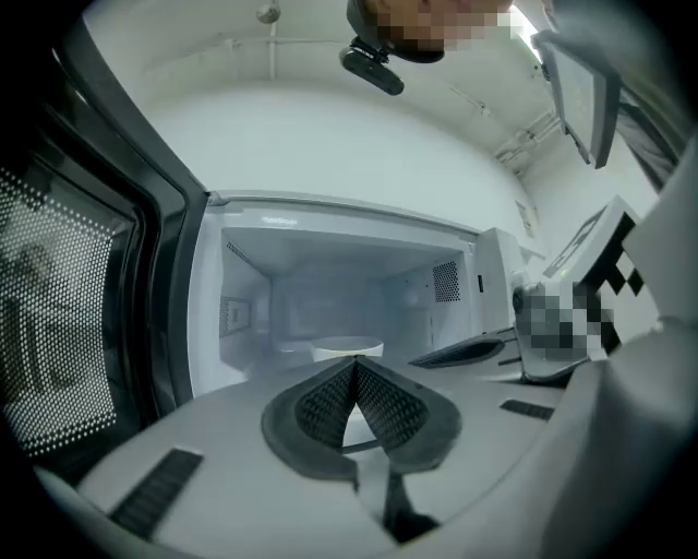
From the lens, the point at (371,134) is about 95.1 centimeters away.
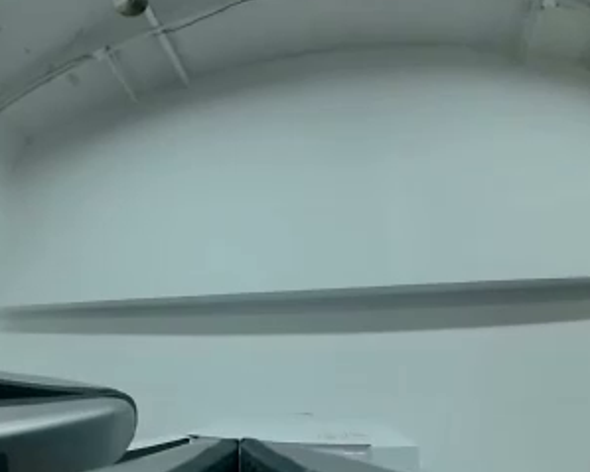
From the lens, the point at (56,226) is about 148.7 centimeters away.
